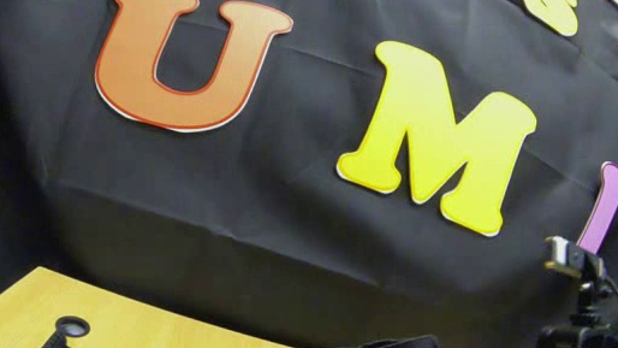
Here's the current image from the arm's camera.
Q: If I'm looking through this camera, how far away is the spot at pixel [220, 208]? I need it in cm. Roughly is fine. Answer in JSON.
A: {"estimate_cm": 61}
Q: How far away from the viewer does the spot at pixel [526, 226] sit? I need it in cm. Roughly is fine. Answer in JSON.
A: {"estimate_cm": 69}
Q: Range to the spot at pixel [213, 171]? I need it in cm. Roughly is fine. Answer in JSON.
A: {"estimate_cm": 61}
Q: i need the depth for the spot at pixel [321, 177]
I need it in cm. Roughly is fine. Answer in JSON.
A: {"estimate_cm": 63}
Q: Less than 30 cm from the camera: is that where the spot at pixel [378, 30] is? Answer in JSON.
A: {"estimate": false}
Q: Tell me if the spot at pixel [501, 119] is nearer to the camera than 90 cm. Answer in JSON.
A: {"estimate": true}
Q: What's the depth of the spot at pixel [265, 202] in this frame? I need it in cm. Roughly is fine. Answer in JSON.
A: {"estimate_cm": 62}
